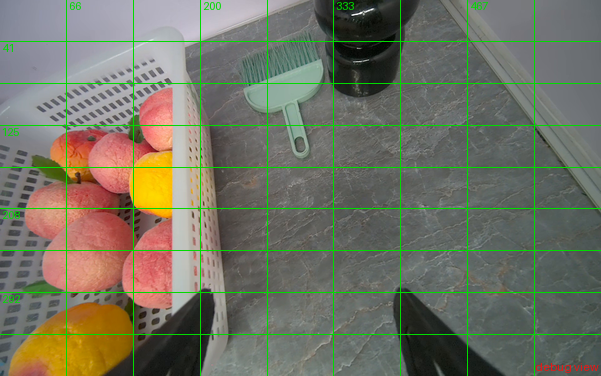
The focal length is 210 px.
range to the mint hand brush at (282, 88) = 0.30m
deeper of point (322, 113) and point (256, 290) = point (322, 113)
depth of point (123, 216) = 0.28m
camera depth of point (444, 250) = 0.19m
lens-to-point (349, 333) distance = 0.18m
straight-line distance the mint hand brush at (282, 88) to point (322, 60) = 0.07m
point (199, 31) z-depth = 0.40m
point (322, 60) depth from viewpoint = 0.31m
